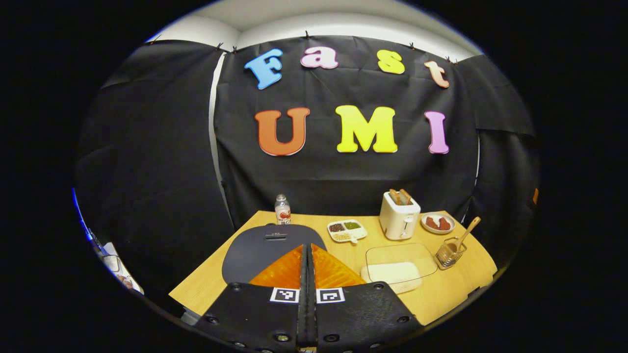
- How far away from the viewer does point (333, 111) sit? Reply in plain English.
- Point (333, 111) lies at roughly 74.7 cm from the camera.
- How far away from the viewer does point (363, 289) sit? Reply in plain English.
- Point (363, 289) lies at roughly 6.0 cm from the camera.
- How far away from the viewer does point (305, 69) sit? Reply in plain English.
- Point (305, 69) lies at roughly 68.8 cm from the camera.
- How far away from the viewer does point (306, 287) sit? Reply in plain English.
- Point (306, 287) lies at roughly 7.0 cm from the camera.
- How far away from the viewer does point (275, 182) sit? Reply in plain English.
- Point (275, 182) lies at roughly 85.0 cm from the camera.
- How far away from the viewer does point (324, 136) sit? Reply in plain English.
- Point (324, 136) lies at roughly 78.7 cm from the camera.
